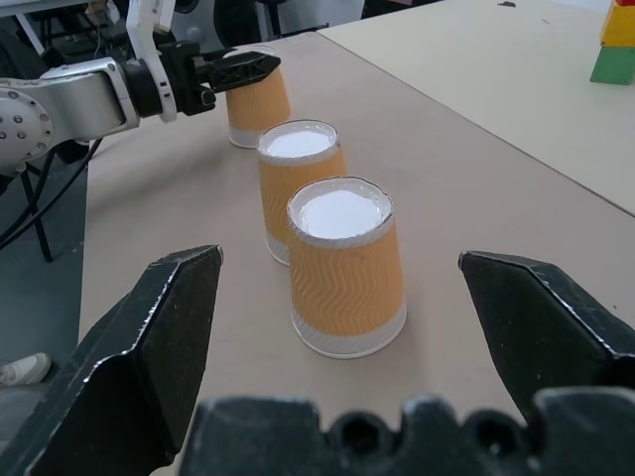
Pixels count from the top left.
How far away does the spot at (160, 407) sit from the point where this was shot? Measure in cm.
I'd say 6.3 centimeters.
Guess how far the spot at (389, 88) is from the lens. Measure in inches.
19.6 inches, roughly.
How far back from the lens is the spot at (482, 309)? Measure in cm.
Somewhere near 9.4 centimeters.
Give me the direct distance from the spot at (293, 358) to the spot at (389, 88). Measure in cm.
Around 39.0 centimeters, point to point.
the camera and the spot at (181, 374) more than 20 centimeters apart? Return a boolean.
false
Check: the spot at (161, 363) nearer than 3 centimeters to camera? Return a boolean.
false
